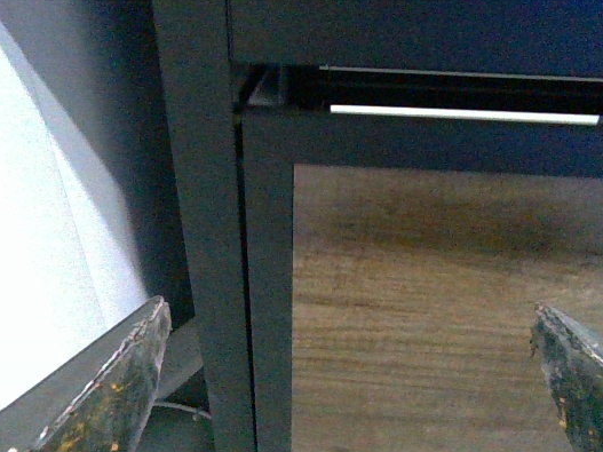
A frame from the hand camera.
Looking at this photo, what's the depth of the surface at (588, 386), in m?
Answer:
0.082 meters or so.
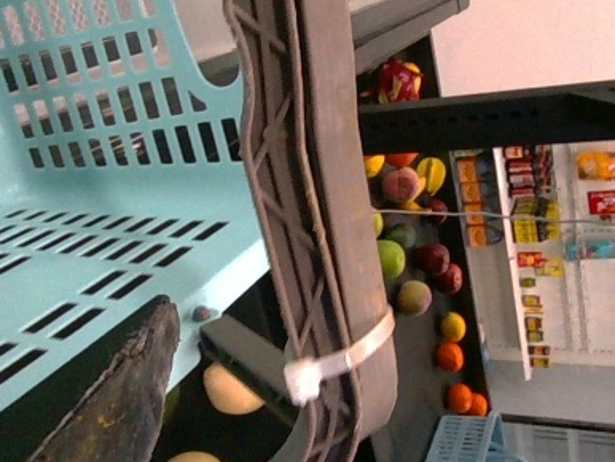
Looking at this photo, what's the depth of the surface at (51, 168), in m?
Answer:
0.402 meters or so.
